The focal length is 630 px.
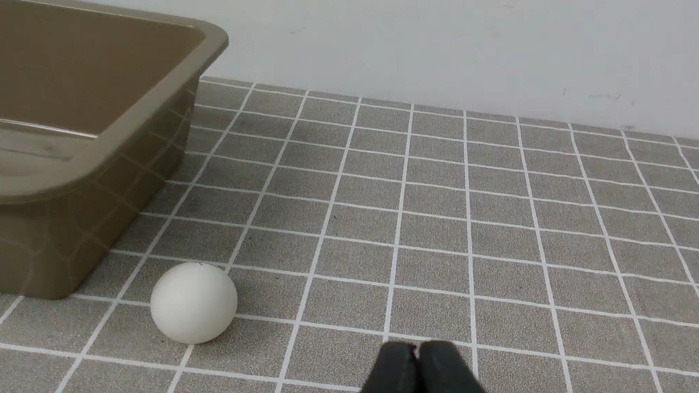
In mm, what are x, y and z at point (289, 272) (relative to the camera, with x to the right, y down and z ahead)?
(-36, 46, 376)

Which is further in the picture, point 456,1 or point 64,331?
point 456,1

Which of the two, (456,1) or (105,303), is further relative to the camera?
(456,1)

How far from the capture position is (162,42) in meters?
0.447

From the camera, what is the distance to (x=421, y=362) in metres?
0.103

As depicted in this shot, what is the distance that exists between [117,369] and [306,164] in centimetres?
21.6

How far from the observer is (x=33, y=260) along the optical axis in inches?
12.63

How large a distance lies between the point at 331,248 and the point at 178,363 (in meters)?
0.121

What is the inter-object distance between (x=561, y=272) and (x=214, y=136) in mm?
284

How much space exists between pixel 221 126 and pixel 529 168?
0.251 meters

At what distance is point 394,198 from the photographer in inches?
17.70

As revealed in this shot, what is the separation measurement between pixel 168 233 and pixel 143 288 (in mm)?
51

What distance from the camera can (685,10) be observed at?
507 millimetres

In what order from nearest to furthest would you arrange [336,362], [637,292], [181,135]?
[336,362] → [637,292] → [181,135]

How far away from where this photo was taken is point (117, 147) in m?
0.308

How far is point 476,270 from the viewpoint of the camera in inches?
15.22

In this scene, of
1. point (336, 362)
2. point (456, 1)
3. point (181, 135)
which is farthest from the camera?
point (456, 1)

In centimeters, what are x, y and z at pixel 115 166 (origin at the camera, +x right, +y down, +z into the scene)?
(-12.2, -1.6, 34.4)

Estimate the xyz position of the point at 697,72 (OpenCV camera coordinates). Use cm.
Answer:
(30.4, -10.9, 53.5)

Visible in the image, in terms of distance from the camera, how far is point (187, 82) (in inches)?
14.72

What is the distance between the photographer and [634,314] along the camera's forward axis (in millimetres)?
363

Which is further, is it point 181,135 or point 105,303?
point 181,135

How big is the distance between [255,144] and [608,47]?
1.015ft
